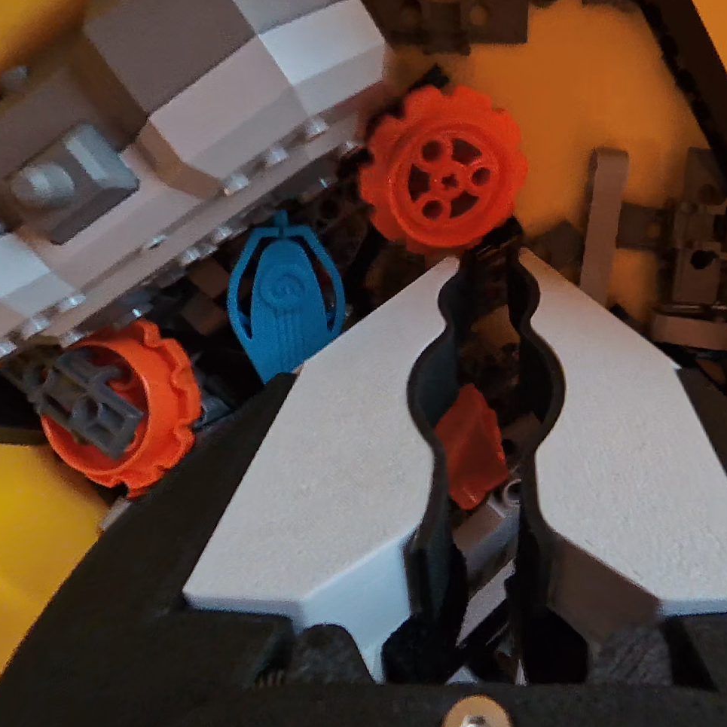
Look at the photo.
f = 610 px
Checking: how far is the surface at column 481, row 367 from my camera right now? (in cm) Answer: approximately 15.4 cm
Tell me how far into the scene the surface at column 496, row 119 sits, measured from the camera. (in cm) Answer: approximately 12.2 cm
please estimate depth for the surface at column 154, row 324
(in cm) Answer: approximately 16.5 cm
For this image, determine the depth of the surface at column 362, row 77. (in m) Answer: approximately 0.095 m
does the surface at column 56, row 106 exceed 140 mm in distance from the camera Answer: no
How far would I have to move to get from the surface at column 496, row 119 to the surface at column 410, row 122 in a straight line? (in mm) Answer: approximately 18 mm
